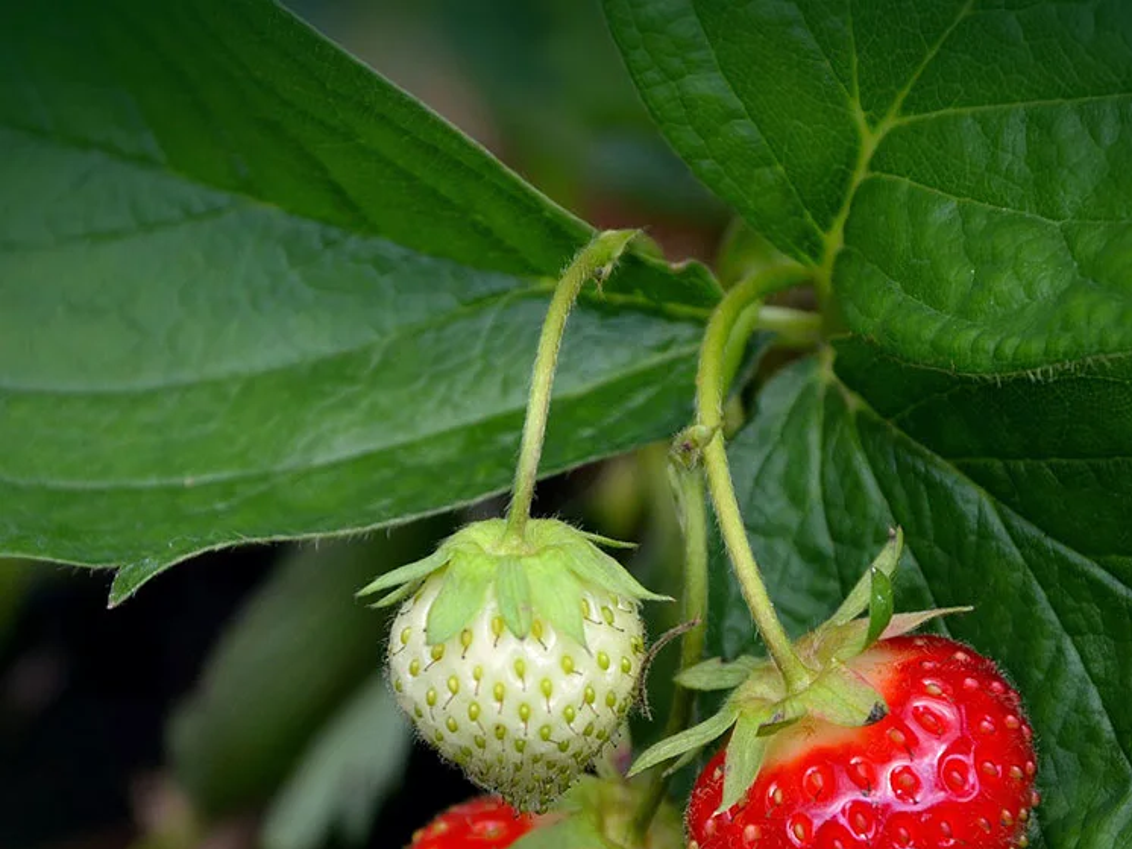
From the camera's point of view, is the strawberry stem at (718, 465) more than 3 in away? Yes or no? Yes
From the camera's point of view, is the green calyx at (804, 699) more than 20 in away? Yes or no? No
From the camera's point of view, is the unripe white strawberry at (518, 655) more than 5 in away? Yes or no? Yes
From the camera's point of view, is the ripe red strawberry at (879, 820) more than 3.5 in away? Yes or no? Yes
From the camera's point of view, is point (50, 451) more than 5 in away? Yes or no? Yes
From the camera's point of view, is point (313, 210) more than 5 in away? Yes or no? Yes
